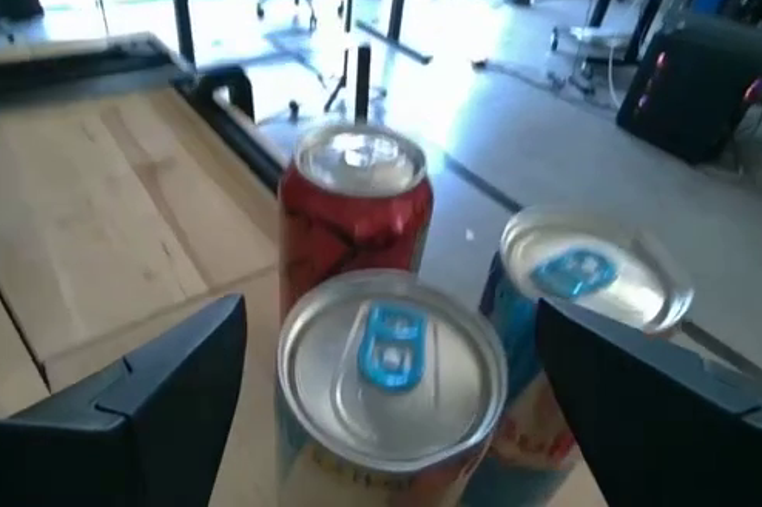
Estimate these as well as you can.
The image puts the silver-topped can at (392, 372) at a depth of 11 centimetres.
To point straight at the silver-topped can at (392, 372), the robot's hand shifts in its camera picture down.
